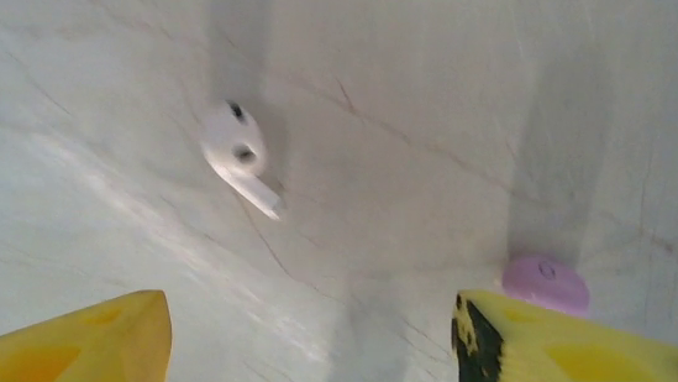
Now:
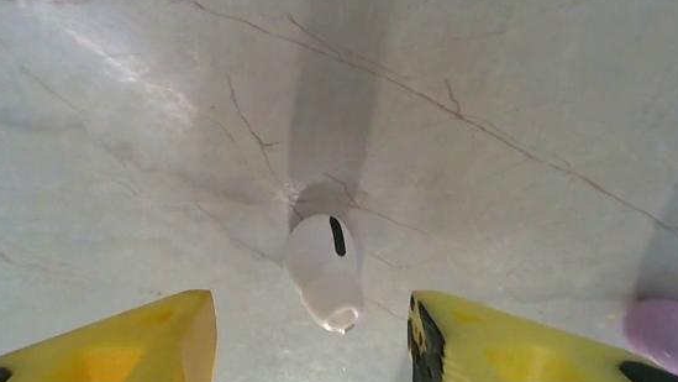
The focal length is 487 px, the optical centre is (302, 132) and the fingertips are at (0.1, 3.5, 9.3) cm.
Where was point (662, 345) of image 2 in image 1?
[529, 288]
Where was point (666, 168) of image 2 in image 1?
[506, 146]
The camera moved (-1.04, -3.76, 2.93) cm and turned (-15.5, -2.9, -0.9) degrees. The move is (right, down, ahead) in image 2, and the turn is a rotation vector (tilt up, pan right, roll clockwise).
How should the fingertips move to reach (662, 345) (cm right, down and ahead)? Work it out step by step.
Match in image 1: (529, 288)
Lens distortion: small
Without the rotation = (529, 288) rotated by (15.5, 2.9, 0.9) degrees = (546, 157)
Parallax in y = 157 - 345 = -188 px
Pixels from centre = 157 - 132 = 25 px
Depth = (focal length × move down - pixels from centre × move ahead) / parallax = (487 × (-3.76) - 25 × 2.93) / (-188) = (-1831.12 - 73.25) / (-188) = -1904.37 / (-188) = 10.1 cm
Right of the camera ≈ 7.6 cm
Down from the camera ≈ 4.5 cm
Offset = (right, down, depth) - fingertips = (7.6, 4.5, 10.1) - (0.1, 3.5, 9.3) = (7.5, 1.0, 0.8) cm
Between the fingers? no
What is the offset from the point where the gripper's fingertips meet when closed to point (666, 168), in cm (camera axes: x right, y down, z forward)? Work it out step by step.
Match in image 1: (506, 146)
Lens distortion: small
Without the rotation = (506, 146) rotated by (15.5, 2.9, 0.9) degrees = (543, 14)
Parallax in y = 14 - 168 = -154 px
Pixels from centre = 14 - 132 = -118 px
Depth = (focal length × move down - pixels from centre × move ahead) / parallax = (487 × (-3.76) - (-118) × 2.93) / (-154) = (-1831.12 - (-345.74)) / (-154) = -1485.38 / (-154) = 9.6 cm
Right of the camera = (x - centre x) × depth / focal length = (666 - 302) × 9.6 / 487 = 7.2 cm
Down from the camera = (y - centre y) × depth / focal length = (168 - 132) × 9.6 / 487 = 0.7 cm
Offset = (right, down, depth) - fingertips = (7.2, 0.7, 9.6) - (0.1, 3.5, 9.3) = (7.1, -2.8, 0.3) cm
Between the fingers? no
